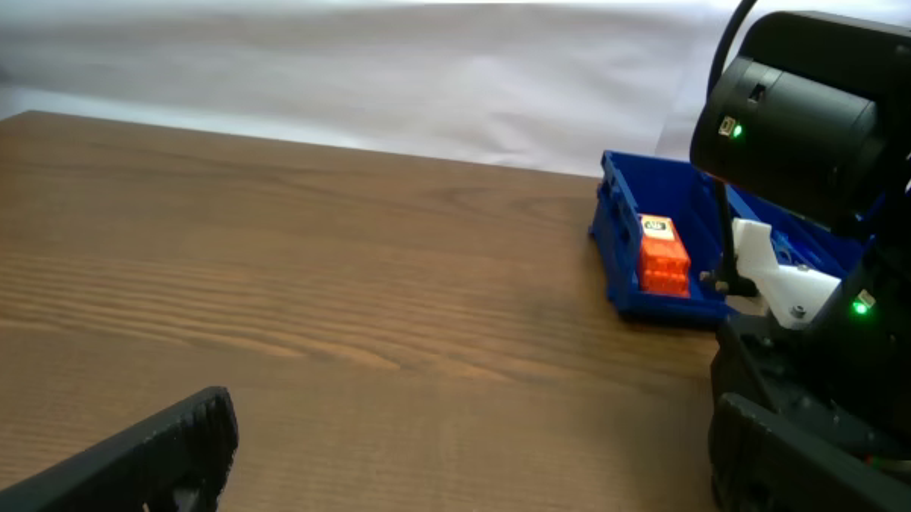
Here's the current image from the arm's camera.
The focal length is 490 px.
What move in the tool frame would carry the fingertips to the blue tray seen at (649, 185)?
15.9 cm right, 9.4 cm down, 39.8 cm forward

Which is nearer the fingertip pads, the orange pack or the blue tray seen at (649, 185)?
The orange pack

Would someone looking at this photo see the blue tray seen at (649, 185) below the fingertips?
No

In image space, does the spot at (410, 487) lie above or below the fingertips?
Below

